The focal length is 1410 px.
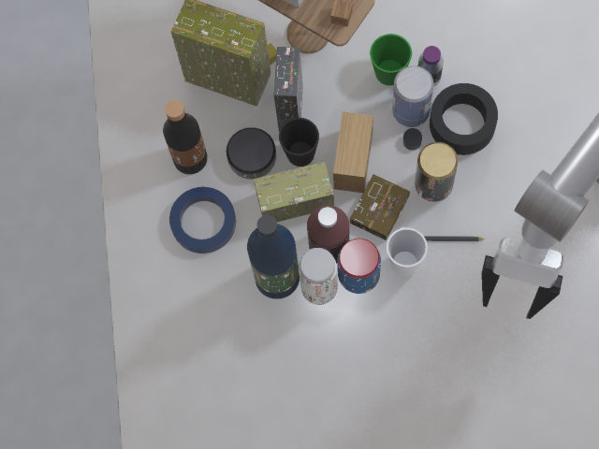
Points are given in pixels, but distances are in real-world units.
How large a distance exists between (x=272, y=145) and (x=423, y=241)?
1.049ft

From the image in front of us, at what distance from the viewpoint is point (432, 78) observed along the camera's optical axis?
243.9 centimetres

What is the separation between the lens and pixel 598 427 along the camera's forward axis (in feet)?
7.52

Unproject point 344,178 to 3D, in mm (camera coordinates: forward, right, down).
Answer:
(2365, 76, -78)

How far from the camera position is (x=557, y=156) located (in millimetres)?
2433

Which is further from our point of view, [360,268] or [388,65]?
[388,65]

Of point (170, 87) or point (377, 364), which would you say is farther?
point (170, 87)

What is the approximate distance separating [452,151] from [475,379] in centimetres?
37.7

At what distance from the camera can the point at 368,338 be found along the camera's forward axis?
92.53 inches

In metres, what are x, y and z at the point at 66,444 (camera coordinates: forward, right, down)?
(3.179, -0.523, 0.496)

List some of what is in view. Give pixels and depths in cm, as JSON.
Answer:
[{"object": "box", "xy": [379, 207], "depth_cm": 239.0}, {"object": "bottle", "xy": [432, 63], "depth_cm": 239.3}]

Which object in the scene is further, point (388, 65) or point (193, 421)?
point (388, 65)

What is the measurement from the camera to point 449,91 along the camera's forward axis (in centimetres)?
242.4

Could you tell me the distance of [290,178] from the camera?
2360mm

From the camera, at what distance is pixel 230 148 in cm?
242.1

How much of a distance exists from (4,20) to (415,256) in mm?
1553

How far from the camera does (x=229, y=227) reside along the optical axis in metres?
2.39

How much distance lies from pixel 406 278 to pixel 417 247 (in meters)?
0.07
